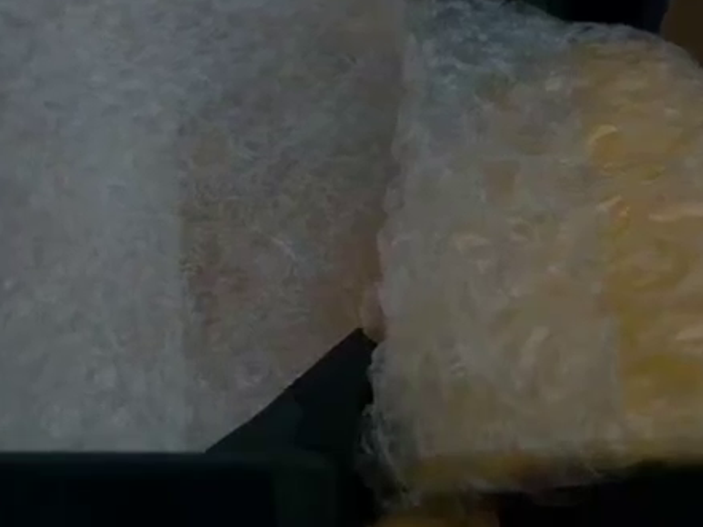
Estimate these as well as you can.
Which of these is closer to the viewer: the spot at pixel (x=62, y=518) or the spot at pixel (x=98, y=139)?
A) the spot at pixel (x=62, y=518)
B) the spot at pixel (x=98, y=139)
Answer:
A
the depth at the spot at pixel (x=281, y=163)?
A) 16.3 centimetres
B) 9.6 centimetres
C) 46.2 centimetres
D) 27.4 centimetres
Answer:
A
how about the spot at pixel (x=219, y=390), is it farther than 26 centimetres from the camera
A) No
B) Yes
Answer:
A
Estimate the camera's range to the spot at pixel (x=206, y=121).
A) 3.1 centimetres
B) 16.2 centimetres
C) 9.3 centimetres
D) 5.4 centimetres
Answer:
B
